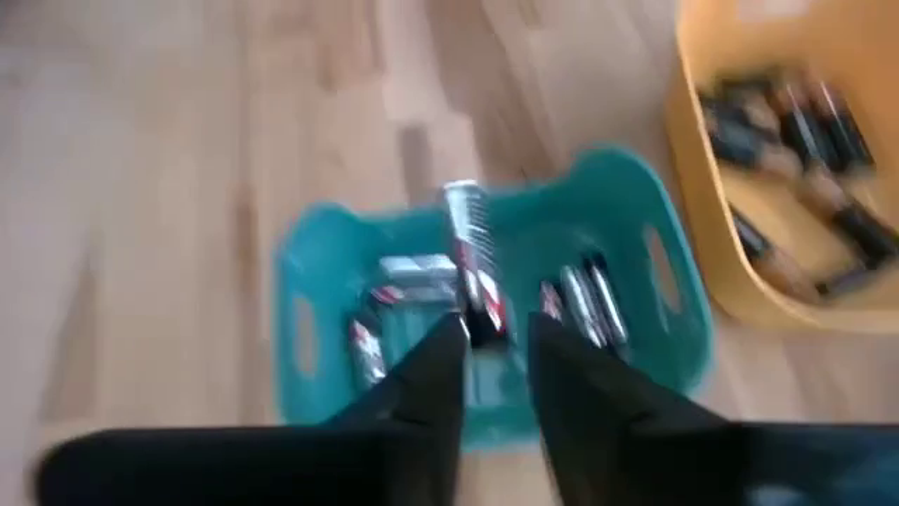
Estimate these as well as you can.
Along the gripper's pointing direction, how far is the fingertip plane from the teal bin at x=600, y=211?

10.3 centimetres

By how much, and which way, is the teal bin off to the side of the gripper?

right: 5.4 centimetres

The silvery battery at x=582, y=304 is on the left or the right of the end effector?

right

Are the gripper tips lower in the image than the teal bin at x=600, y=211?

yes

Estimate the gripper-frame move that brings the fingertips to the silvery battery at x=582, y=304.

right: 4.7 centimetres / down: 3.8 centimetres / forward: 9.2 centimetres

